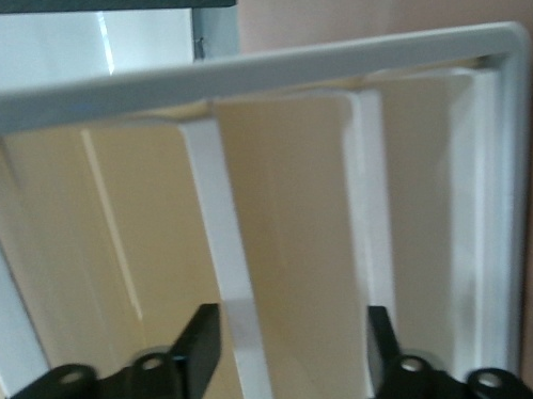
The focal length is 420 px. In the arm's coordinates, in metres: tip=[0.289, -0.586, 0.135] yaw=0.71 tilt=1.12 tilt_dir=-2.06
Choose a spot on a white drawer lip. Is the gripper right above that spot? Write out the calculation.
White drawer lip: at (229, 275)
Going straight down, the gripper lands at: (512, 252)
Offset right in the image ≈ -0.011 m
Offset up in the image ≈ 0.032 m, ignoring height (the point only appears below the landing spot because of the viewpoint)
Image right, in the arm's axes = (cos(yaw), sin(yaw)) = (cos(0.71), sin(0.71)) = (0.758, 0.652)
Image up, in the arm's axes = (-sin(yaw), cos(yaw)) = (-0.652, 0.758)
Move = offset right · image right + offset up · image up = -0.011 · (0.758, 0.652) + 0.032 · (-0.652, 0.758) = (-0.029, 0.017) m
New position = tip + move = (0.289, -0.586) + (-0.029, 0.017) = (0.260, -0.569) m
Distance to move = √((-0.029)² + 0.017²) = 0.034 m
Lined up (within 0.02 m)? 0.034 ≥ 0.02, so no
